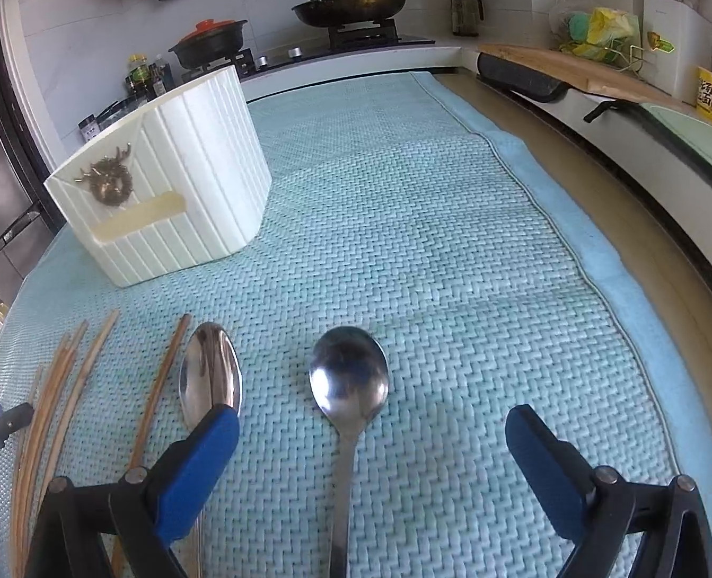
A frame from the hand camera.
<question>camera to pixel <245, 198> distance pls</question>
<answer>225 millimeters.</answer>
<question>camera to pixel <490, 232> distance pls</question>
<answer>201 millimeters.</answer>
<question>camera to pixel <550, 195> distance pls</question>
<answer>222 millimeters.</answer>
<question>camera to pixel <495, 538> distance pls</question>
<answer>89 millimeters.</answer>
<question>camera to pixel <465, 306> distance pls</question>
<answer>167 millimeters.</answer>
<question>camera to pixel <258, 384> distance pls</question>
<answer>156 millimeters.</answer>
